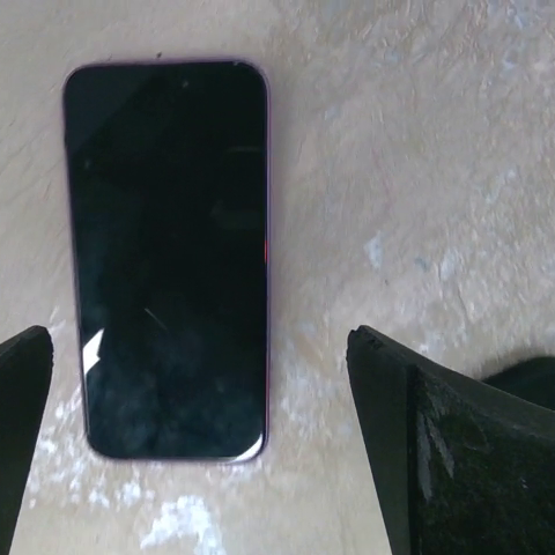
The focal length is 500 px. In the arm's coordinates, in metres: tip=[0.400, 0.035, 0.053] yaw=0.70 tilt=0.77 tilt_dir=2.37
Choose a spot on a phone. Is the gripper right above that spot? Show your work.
Phone: at (165, 120)
Spot straight below the gripper: (208, 315)
Offset right in the image ≈ -0.014 m
Offset up in the image ≈ 0.068 m
Image right, in the arm's axes = (cos(yaw), sin(yaw)) = (cos(0.70), sin(0.70)) = (0.765, 0.644)
Image up, in the arm's axes = (-sin(yaw), cos(yaw)) = (-0.644, 0.765)
Move = offset right × image right + offset up × image up = -0.014 × (0.765, 0.644) + 0.068 × (-0.644, 0.765) = (-0.055, 0.043) m
Target = tip + move = (0.400, 0.035) + (-0.055, 0.043) = (0.345, 0.078) m
Length of the move = √((-0.055)² + 0.043²) = 0.070 m
Lined up (within 0.02 m)? 0.070 ≥ 0.02, so no
